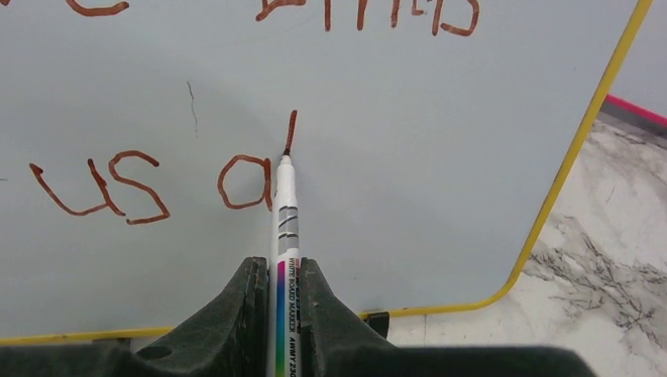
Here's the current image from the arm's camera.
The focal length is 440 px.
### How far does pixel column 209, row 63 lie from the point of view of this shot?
16.8 cm

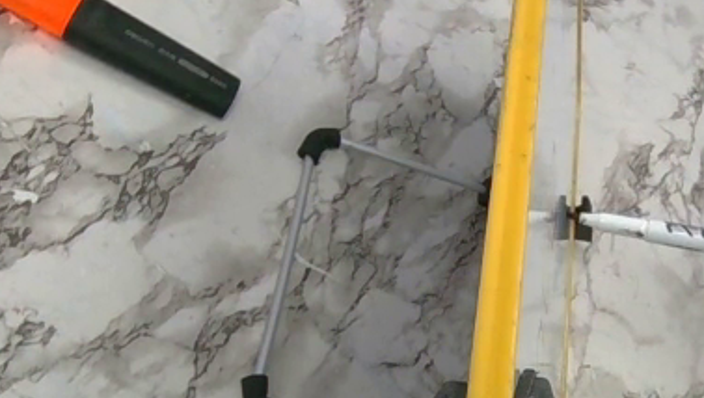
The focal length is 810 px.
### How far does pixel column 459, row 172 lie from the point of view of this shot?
46.3 cm

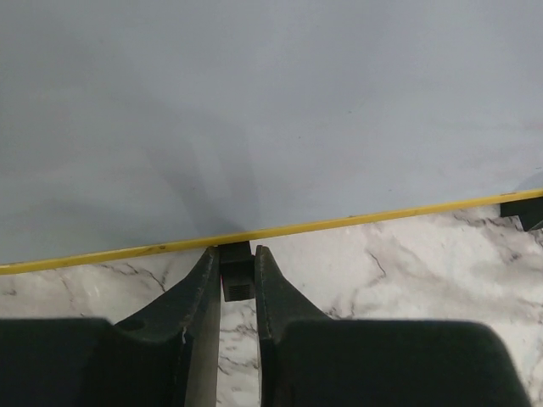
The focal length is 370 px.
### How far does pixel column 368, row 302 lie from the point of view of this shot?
18.8 cm

